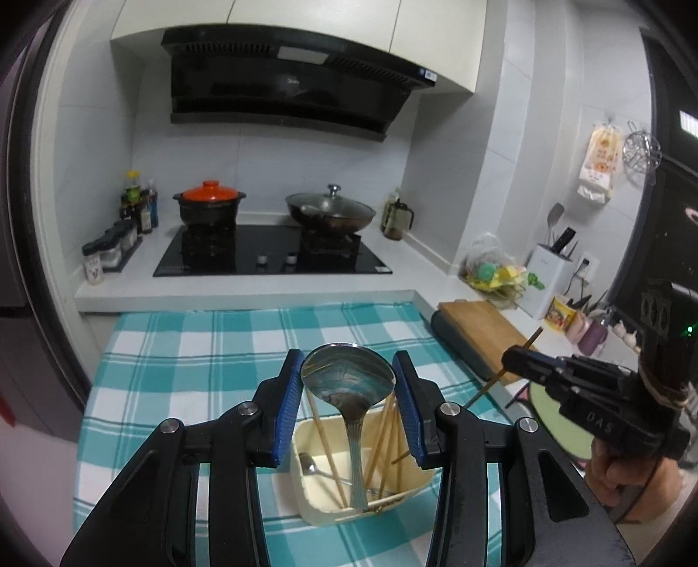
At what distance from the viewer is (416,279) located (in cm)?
89.1

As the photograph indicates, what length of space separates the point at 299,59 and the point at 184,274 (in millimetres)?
769

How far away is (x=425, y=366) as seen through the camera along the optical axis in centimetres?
61.3

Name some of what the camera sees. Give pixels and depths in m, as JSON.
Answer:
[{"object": "smaller spoon", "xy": [308, 465], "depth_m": 0.342}, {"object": "lidded wok", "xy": [330, 212], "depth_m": 0.824}, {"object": "teal checked cloth", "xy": [196, 349], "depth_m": 0.511}, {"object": "orange-lidded pot", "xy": [210, 205], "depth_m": 0.703}, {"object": "cream utensil box", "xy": [414, 489], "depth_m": 0.243}, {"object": "hob", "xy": [271, 257], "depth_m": 0.822}]

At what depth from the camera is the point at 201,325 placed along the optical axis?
1.888ft

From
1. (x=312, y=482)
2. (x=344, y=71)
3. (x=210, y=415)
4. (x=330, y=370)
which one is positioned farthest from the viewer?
(x=344, y=71)

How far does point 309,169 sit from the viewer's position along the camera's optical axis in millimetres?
1078

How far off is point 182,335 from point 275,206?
753 mm

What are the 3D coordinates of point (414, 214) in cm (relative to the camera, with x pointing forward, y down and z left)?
(117.7, -34.1, -31.0)

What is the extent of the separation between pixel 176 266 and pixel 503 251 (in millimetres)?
1088

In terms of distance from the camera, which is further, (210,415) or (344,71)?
(344,71)

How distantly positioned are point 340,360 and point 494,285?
2.870 feet

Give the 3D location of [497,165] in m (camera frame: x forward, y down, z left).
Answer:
(0.797, -0.450, -0.552)

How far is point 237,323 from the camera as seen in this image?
612mm

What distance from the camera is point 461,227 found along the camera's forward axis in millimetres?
909

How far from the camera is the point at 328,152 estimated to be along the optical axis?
3.489ft

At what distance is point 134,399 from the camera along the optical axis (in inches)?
13.96

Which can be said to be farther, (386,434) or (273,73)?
(273,73)
